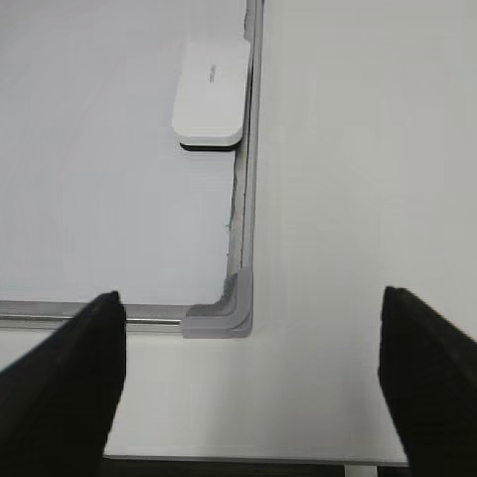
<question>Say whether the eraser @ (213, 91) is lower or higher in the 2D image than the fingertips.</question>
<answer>higher</answer>
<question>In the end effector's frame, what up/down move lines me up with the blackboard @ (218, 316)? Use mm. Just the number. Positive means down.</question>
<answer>124</answer>
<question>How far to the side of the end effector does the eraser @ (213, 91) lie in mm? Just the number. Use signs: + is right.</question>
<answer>-28</answer>
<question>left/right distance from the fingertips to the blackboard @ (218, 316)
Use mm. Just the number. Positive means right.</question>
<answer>-20</answer>
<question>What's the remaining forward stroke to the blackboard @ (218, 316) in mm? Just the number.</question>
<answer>177</answer>
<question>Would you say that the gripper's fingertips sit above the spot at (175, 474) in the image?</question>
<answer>yes</answer>
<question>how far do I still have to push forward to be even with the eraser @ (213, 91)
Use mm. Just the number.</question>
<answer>358</answer>
